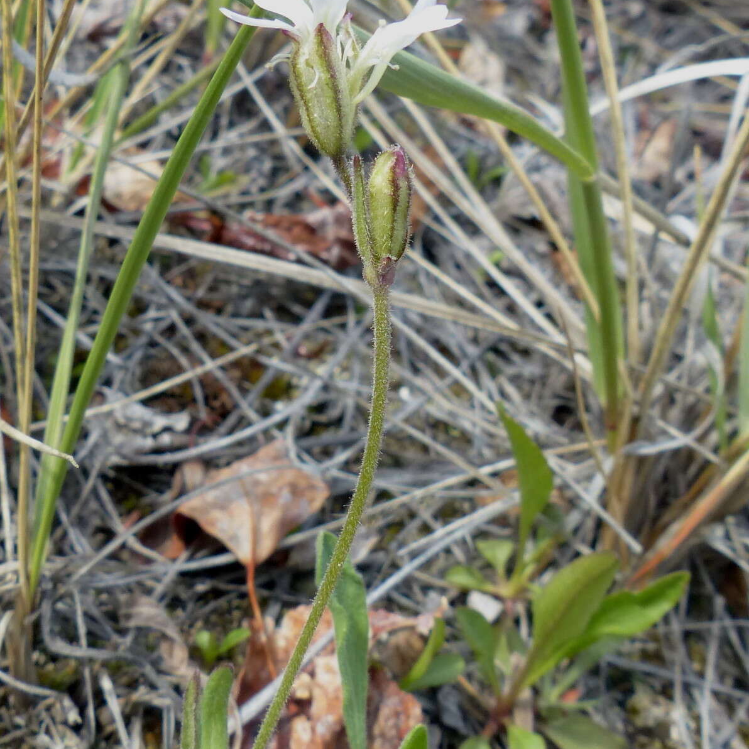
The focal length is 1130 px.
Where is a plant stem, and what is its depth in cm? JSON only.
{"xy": [311, 621], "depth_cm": 12.3}
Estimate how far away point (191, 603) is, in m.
0.185
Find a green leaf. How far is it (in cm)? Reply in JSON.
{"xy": [350, 661], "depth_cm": 15.6}
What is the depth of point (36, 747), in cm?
16.6
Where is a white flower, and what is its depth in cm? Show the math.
Position in the image: (333, 18)
Edges: (223, 8), (460, 21)
Apparent size = sqrt((460 - 223)**2 + (21 - 8)**2) = 237 px
Real size ~ 2.5 cm
Depth = focal length * real size / apparent size = 1130 * 2.5 / 237 = 11.9 cm
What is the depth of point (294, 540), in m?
0.190
